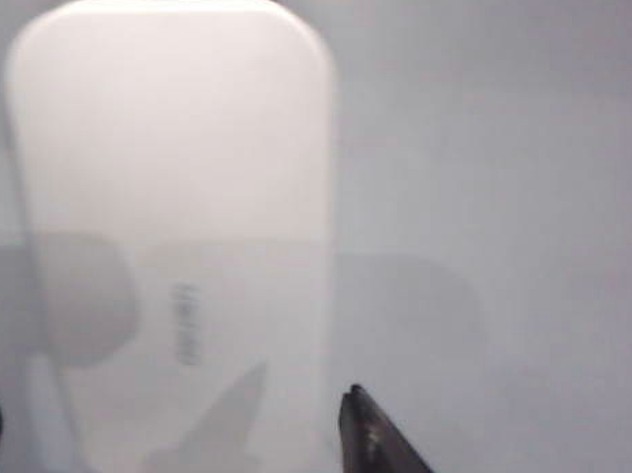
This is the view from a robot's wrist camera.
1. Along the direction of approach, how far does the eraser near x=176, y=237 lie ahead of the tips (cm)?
4.2 centimeters
